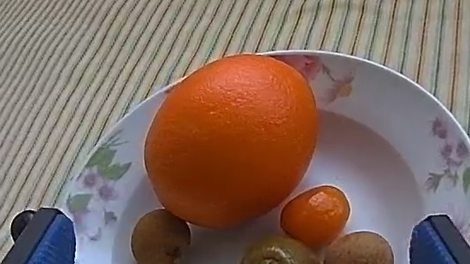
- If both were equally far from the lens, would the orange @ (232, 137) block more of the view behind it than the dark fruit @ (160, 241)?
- Yes
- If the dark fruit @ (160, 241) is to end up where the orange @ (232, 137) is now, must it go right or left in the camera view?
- Right
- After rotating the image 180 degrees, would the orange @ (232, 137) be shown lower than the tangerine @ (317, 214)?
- Yes
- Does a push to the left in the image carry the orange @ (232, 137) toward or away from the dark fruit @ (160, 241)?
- Toward
